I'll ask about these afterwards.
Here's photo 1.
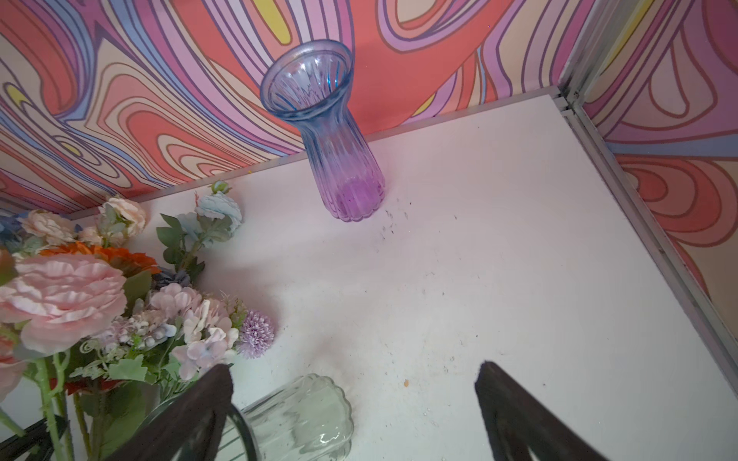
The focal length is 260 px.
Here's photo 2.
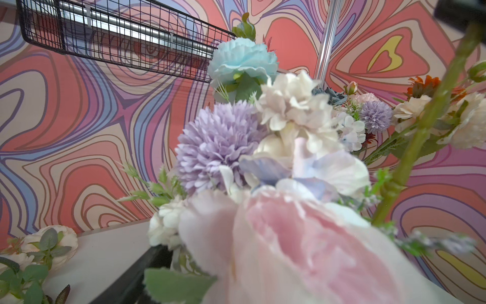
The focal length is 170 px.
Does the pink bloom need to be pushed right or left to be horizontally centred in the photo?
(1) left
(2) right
1

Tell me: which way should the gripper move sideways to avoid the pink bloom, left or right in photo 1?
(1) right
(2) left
1

